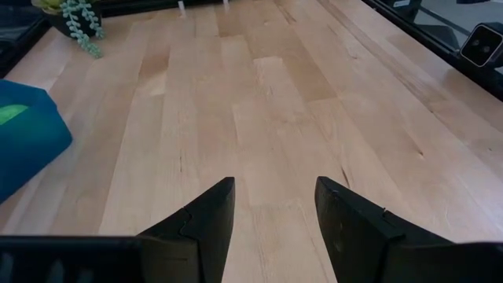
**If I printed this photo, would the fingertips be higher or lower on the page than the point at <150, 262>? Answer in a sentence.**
In the photo, the fingertips appear higher than the point at <150, 262>.

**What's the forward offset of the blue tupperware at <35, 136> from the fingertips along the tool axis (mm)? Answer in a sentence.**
Along the gripper's pointing direction, the blue tupperware at <35, 136> lies ahead of the fingertips by 159 millimetres.

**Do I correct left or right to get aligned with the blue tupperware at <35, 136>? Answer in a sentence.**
To reach the blue tupperware at <35, 136>, the hand has to go left.

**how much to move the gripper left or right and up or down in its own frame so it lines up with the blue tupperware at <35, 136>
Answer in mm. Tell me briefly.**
Move 244 millimetres to the left and 29 millimetres down.

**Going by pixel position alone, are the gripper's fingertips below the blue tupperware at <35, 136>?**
Yes.

